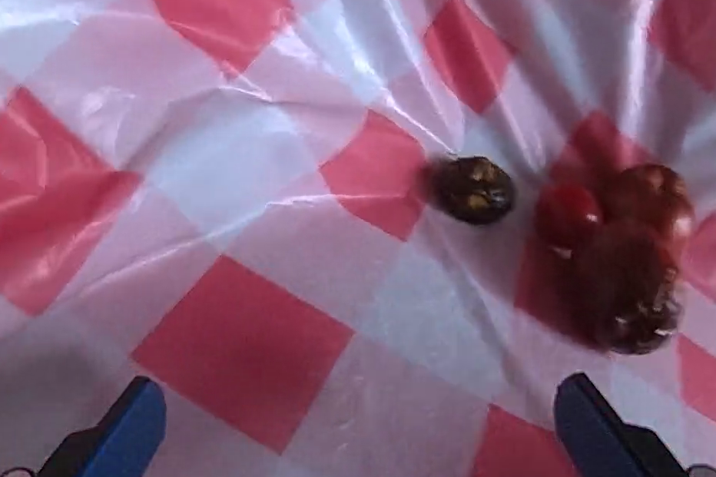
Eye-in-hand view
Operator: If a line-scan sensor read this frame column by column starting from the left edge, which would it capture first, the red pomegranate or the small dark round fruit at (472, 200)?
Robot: The small dark round fruit
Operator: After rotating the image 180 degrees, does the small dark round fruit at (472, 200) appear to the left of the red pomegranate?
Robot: No
